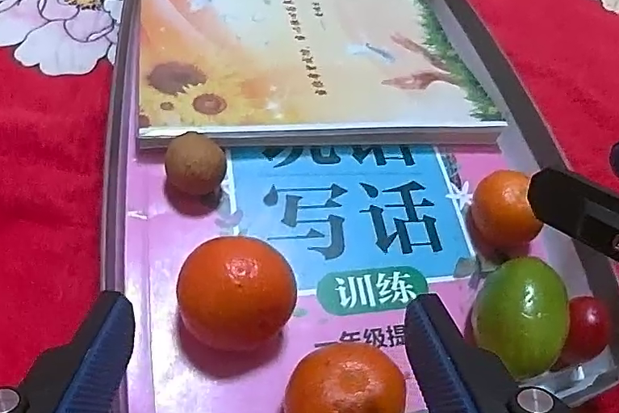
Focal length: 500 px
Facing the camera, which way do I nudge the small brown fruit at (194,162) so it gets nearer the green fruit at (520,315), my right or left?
Left

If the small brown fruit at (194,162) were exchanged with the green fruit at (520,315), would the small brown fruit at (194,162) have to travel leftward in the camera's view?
No

